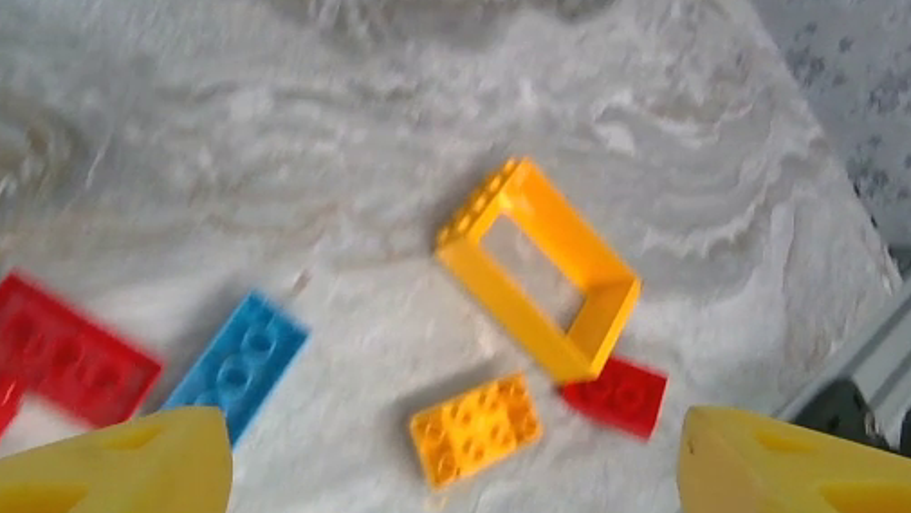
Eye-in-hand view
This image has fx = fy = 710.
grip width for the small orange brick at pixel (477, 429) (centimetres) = 3.3
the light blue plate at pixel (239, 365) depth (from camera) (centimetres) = 27.5
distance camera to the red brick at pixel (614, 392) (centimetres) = 36.2
